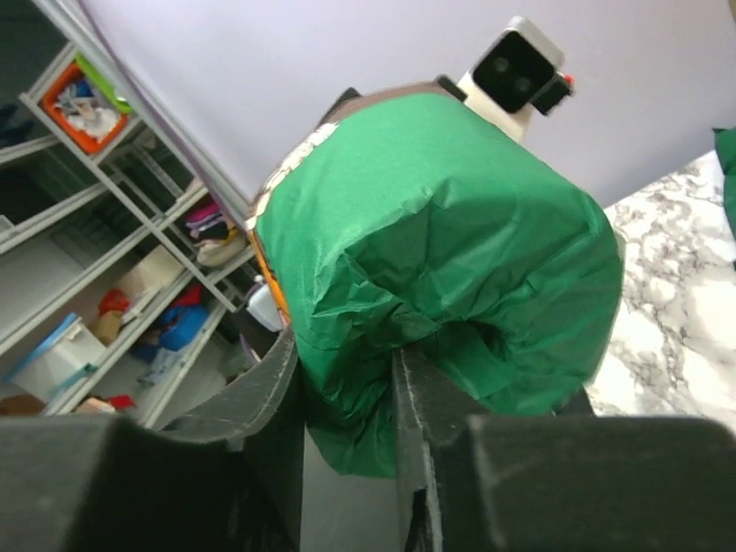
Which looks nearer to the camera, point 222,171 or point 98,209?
point 222,171

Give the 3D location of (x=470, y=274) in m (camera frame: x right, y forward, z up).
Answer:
(0.024, 0.110, 0.001)

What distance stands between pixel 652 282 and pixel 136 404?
2299mm

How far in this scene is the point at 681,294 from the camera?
1.485 feet

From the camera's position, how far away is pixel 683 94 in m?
0.590

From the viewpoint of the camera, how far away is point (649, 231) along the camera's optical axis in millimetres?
555

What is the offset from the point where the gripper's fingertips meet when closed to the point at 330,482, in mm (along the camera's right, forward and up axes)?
(-46, 432, -244)

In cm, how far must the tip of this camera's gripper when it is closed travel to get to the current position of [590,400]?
36.9

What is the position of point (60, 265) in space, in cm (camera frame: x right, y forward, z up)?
(-154.6, 222.1, 6.6)

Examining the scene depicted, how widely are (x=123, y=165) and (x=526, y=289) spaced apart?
2.815 m

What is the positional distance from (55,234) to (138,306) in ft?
1.897

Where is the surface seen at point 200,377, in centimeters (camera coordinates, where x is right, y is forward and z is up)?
(-100.6, 265.4, -58.6)

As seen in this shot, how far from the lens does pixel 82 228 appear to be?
95.42 inches

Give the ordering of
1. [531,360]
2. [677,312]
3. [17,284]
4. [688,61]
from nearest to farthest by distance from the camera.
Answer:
[531,360], [677,312], [688,61], [17,284]

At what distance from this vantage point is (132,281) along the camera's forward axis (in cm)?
241.1

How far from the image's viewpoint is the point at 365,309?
10.5cm

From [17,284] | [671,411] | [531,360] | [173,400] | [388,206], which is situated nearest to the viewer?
[388,206]

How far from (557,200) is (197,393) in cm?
275.1

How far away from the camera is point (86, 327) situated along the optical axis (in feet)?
7.003

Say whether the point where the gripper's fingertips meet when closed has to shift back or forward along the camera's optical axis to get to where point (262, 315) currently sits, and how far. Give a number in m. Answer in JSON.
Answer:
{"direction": "forward", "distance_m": 0.397}

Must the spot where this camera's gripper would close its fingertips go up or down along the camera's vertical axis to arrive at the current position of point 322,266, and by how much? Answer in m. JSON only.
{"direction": "up", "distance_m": 0.023}

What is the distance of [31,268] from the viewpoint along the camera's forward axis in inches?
81.79

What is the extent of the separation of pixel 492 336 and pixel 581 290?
0.092 ft

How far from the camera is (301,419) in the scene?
0.100m

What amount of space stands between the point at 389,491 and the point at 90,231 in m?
2.546

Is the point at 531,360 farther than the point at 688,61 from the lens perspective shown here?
No
